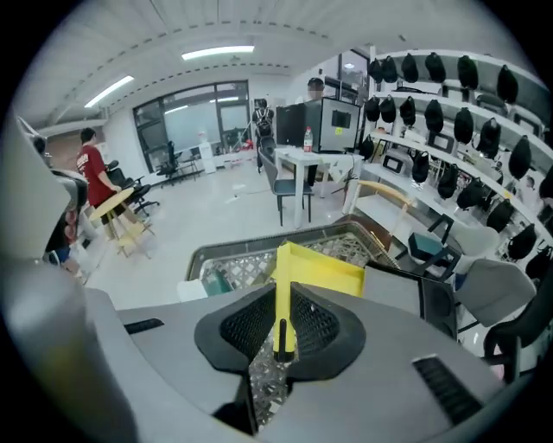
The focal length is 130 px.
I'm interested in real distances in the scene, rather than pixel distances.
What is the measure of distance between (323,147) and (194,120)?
392.6 cm

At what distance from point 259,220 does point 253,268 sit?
1.256m

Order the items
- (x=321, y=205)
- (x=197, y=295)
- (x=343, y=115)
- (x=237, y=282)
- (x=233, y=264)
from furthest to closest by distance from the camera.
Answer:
1. (x=321, y=205)
2. (x=343, y=115)
3. (x=233, y=264)
4. (x=237, y=282)
5. (x=197, y=295)

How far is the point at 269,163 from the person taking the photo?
103.0cm

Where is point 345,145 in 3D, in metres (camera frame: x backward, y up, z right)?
(-1.064, 0.697, 0.592)

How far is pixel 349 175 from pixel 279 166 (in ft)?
2.559

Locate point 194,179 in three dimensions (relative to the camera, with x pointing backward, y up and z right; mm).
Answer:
(-2980, 1061, -2282)

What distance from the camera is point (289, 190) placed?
1.245 meters

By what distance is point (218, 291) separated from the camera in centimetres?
21.9

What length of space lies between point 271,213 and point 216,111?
3590 mm

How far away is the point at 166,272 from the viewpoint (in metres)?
1.003

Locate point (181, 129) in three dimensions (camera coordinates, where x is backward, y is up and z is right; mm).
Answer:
(-2724, 2569, -2835)

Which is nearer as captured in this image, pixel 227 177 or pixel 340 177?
pixel 340 177

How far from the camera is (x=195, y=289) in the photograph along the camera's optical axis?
209 mm

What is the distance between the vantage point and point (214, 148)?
3369 mm

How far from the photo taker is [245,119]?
3.222 m

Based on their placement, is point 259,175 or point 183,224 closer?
point 183,224

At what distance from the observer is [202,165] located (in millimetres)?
3294

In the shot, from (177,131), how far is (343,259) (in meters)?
4.733

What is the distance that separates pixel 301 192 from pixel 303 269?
93.7 centimetres

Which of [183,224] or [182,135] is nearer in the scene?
[183,224]

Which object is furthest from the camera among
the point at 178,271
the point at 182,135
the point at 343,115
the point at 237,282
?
the point at 182,135

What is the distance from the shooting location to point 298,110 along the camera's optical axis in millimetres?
1095
